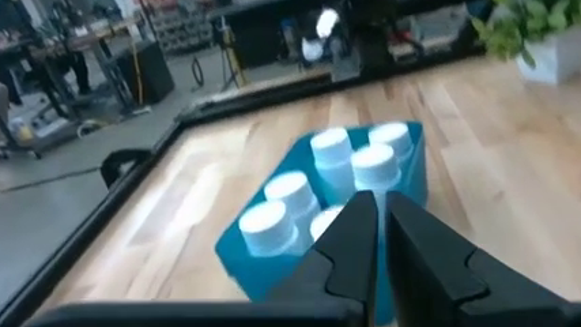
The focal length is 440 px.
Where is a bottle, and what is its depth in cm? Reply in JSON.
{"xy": [331, 143], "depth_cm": 40.5}
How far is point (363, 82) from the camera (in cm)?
76.3
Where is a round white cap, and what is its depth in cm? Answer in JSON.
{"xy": [373, 158], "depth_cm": 35.9}
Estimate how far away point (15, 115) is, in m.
3.589
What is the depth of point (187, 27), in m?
4.406
